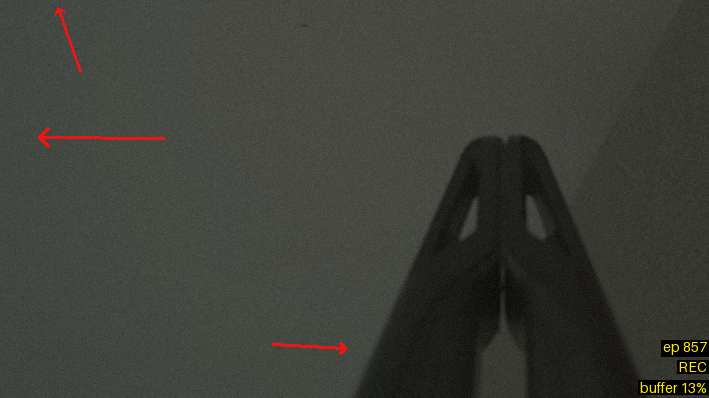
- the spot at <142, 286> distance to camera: 86.6 centimeters.
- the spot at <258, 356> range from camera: 92.6 centimeters.
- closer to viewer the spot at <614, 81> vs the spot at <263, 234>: The spot at <614, 81>.
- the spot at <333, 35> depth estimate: 58.5 centimeters.
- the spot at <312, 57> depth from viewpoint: 60.6 centimeters.
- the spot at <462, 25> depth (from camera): 54.9 centimeters.
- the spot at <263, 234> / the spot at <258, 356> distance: 22.6 centimeters.
